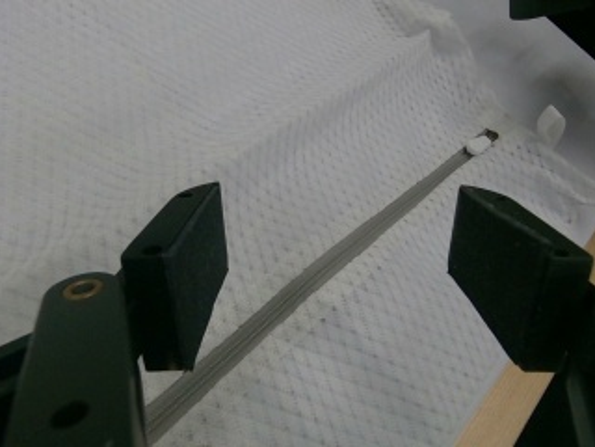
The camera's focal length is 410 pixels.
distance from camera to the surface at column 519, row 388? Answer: Approximately 19.3cm
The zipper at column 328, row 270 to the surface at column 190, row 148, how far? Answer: Approximately 9.0cm
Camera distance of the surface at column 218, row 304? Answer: Approximately 17.0cm
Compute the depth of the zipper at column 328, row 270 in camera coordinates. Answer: Approximately 19.1cm
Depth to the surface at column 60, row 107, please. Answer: Approximately 19.1cm
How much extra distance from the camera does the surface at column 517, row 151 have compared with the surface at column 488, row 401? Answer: Approximately 8.2cm
